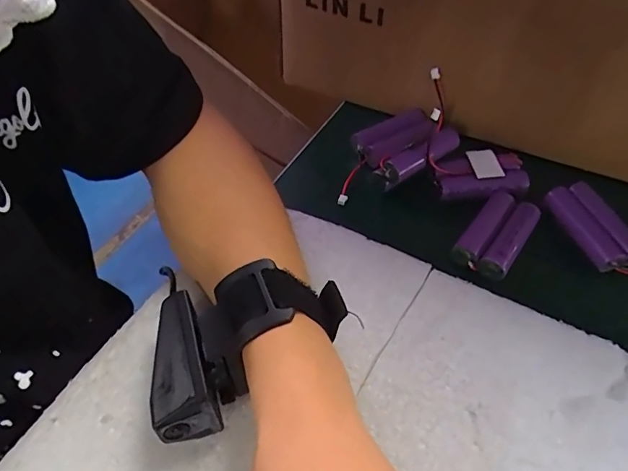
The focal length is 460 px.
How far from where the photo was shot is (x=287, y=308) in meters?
0.20

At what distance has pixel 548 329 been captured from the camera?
0.879 ft

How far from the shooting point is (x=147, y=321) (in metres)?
0.27

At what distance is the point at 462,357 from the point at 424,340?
0.02 meters

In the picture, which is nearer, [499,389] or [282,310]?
[282,310]

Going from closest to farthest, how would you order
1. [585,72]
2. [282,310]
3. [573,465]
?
1. [282,310]
2. [573,465]
3. [585,72]

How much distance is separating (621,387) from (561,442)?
0.164 ft

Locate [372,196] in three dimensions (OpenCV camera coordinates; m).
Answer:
(0.050, -0.033, 0.388)

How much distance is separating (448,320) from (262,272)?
0.12 m

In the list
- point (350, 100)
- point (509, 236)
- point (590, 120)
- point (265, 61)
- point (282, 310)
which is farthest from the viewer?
point (265, 61)

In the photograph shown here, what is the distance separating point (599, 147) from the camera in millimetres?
387

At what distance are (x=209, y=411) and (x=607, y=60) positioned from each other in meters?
0.26

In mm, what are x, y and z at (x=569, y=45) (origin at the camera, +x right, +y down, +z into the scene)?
(123, -92, 220)

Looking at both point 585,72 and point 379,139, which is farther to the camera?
point 379,139

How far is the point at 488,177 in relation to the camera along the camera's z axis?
33.5cm

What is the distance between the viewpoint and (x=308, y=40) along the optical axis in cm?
38.9

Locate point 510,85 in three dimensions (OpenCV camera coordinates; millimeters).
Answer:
(150, -115, 349)

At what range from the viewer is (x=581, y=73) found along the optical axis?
266mm

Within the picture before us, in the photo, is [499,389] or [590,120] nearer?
[499,389]

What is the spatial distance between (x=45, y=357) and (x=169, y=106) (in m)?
0.16

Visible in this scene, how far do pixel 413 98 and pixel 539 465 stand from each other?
27.3 cm

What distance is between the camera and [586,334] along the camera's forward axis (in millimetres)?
263

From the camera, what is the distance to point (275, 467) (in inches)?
6.07
